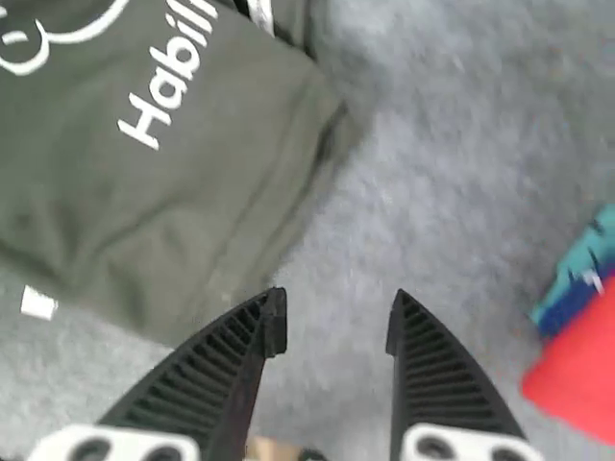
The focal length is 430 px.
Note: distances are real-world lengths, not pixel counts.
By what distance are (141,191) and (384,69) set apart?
13.7 centimetres

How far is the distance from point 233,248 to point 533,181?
161mm

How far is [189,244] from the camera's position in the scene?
9.20 inches

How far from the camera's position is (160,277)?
23.9cm

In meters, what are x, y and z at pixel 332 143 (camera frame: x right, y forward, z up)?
(0.008, 0.218, 0.044)

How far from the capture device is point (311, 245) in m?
0.234

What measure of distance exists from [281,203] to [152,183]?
0.220 feet

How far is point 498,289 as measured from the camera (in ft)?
0.790

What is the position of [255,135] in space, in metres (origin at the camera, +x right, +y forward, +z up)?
(-0.031, 0.217, 0.048)

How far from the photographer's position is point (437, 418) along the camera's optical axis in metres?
0.082

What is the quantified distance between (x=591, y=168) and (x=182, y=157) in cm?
20.9

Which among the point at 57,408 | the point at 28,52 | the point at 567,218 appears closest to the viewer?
the point at 28,52

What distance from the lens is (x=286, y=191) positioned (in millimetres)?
225

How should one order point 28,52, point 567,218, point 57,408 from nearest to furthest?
point 28,52, point 567,218, point 57,408

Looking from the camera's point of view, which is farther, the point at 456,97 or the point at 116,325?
the point at 116,325

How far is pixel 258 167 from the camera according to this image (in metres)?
0.222

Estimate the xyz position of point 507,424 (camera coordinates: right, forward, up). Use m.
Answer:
(0.035, 0.080, -0.036)

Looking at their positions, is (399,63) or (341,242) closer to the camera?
(399,63)

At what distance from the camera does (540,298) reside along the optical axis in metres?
0.242

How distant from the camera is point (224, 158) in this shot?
0.724ft

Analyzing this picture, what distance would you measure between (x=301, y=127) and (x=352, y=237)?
0.209 feet

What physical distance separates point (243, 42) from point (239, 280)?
0.399 feet

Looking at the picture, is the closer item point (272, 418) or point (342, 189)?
point (342, 189)
